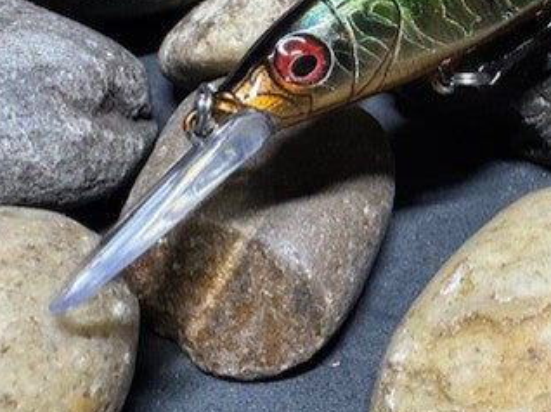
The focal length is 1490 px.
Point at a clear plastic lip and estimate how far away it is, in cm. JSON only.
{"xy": [168, 203], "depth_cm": 20.3}
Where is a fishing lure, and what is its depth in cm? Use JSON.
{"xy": [437, 18], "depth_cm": 22.5}
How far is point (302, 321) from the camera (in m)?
0.223
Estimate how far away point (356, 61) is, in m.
0.217
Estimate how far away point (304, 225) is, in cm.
22.6
